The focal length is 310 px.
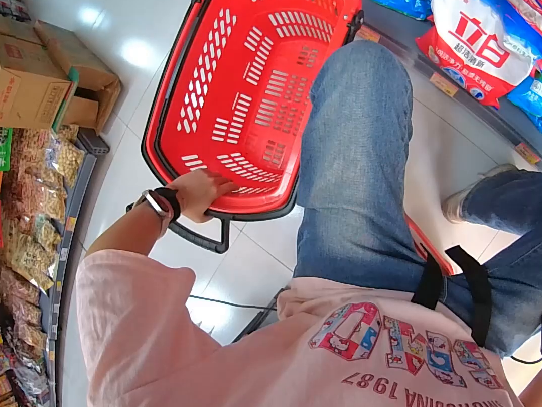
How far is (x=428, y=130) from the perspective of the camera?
68.0cm

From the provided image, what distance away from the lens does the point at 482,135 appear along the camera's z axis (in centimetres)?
61.7

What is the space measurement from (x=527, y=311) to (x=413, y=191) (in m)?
0.47

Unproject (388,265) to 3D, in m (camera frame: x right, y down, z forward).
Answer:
(0.145, 0.079, 0.360)

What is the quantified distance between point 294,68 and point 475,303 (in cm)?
65.6

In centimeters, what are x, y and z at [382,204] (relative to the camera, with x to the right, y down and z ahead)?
(13.2, 0.2, 35.0)

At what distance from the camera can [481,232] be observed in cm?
64.9

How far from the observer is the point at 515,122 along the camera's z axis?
0.50 m

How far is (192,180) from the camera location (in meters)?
0.50

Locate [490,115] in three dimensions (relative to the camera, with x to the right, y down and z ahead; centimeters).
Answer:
(48.1, -19.6, 53.6)

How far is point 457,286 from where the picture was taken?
347mm

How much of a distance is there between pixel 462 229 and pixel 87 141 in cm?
119.1

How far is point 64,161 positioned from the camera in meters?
0.89

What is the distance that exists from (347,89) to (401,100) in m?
0.07

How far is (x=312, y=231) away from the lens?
39.6cm

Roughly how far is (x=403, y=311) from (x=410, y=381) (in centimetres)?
10.3

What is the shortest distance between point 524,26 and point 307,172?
421mm

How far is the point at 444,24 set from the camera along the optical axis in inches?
17.26
